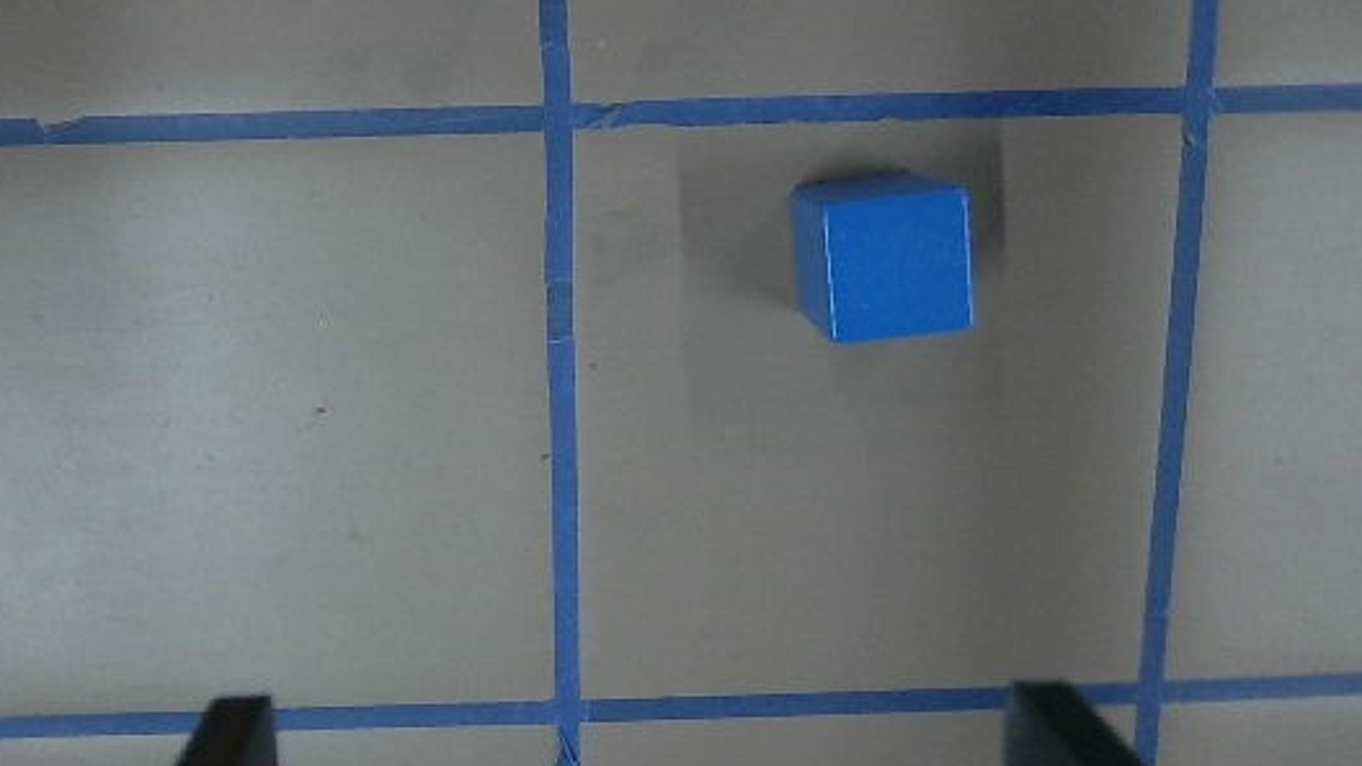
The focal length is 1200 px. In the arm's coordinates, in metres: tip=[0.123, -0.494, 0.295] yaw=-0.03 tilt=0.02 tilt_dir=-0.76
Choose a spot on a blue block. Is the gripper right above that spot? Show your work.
Blue block: pixel (886, 264)
Where the gripper would land: (569, 341)
Error right in the image ≈ 0.105 m
Error up in the image ≈ 0.032 m
Image right, in the arm's axes = (cos(yaw), sin(yaw)) = (cos(-0.03), sin(-0.03)) = (1.000, -0.030)
Image up, in the arm's axes = (-sin(yaw), cos(yaw)) = (0.030, 1.000)
Move = error right × image right + error up × image up = 0.105 × (1.000, -0.030) + 0.032 × (0.030, 1.000) = (0.106, 0.029) m
New position = tip + move = (0.123, -0.494) + (0.106, 0.029) = (0.229, -0.465) m
Length of the move = √(0.106² + 0.029²) = 0.110 m
Lined up (within 0.02 m)? 0.110 ≥ 0.02, so no
